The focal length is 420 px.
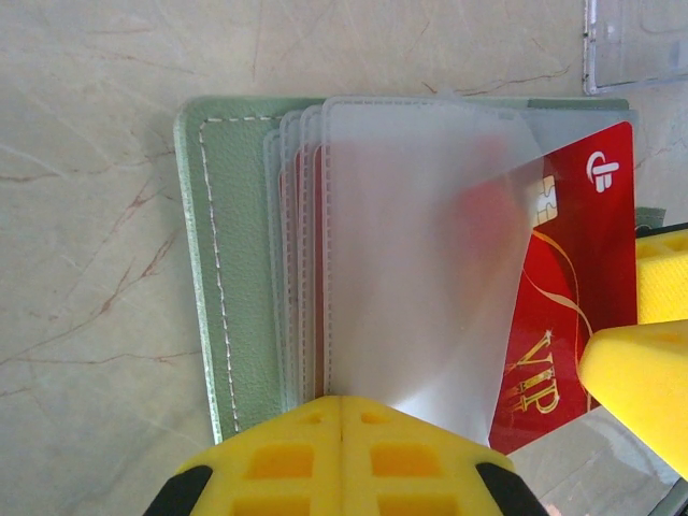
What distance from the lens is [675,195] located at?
0.693 ft

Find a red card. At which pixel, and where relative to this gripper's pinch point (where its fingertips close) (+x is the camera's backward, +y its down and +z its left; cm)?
[581, 269], offset (-2.2, -3.2, -6.6)

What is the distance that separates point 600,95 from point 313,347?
0.143 meters

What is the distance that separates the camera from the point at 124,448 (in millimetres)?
78

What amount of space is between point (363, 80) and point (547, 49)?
0.073 metres

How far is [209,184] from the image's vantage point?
7.2 cm

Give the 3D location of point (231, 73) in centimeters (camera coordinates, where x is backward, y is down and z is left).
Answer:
(-7.6, -3.4, 1.9)

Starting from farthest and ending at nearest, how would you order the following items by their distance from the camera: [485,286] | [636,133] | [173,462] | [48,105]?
[636,133] → [485,286] → [173,462] → [48,105]

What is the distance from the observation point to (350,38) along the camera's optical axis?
0.089m

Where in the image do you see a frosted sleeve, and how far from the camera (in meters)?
[419, 258], 0.095 meters

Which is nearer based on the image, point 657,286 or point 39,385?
point 39,385

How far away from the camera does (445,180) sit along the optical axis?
0.095 metres

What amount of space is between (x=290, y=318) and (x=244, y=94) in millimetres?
43

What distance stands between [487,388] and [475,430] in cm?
1.3

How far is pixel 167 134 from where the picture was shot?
0.236ft

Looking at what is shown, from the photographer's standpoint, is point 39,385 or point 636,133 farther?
point 636,133

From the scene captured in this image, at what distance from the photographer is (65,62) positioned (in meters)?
0.062

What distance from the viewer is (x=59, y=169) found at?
0.064 m

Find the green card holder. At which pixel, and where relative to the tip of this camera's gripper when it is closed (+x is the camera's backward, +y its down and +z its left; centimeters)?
[231, 269], offset (1.7, -3.3, 2.0)

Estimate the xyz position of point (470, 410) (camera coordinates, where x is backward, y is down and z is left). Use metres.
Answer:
(-0.115, 0.041, -0.036)
